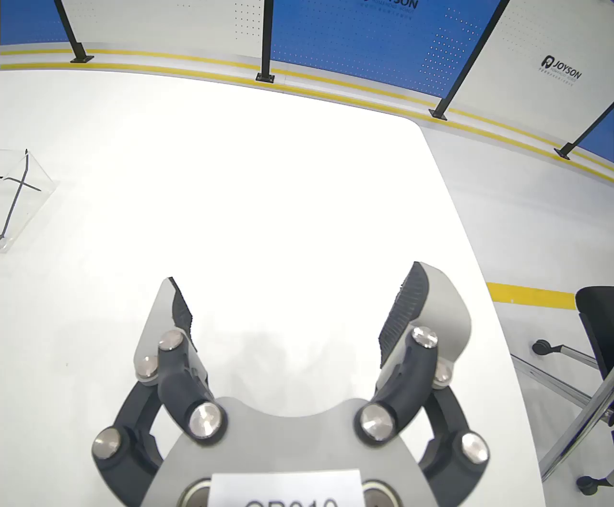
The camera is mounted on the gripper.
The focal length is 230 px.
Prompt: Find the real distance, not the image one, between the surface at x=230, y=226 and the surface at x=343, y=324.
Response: ~15.5 cm

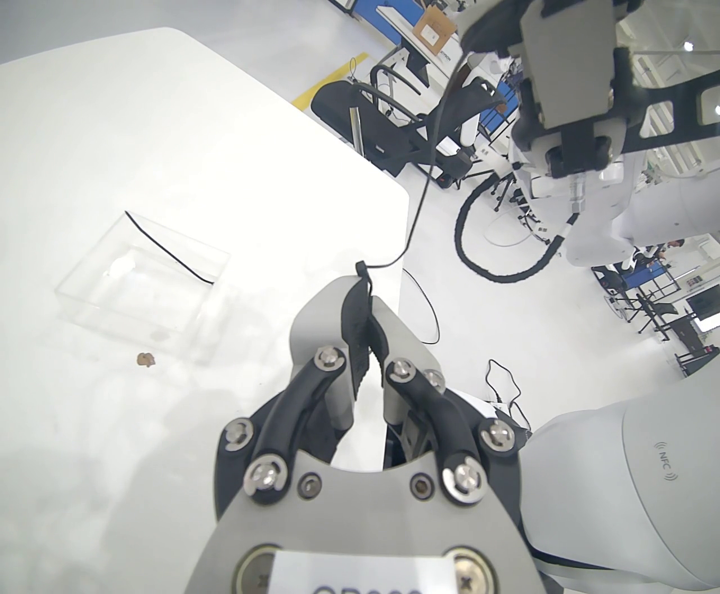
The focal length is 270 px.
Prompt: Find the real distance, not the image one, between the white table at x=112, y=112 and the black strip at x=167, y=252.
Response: ~22.0 cm

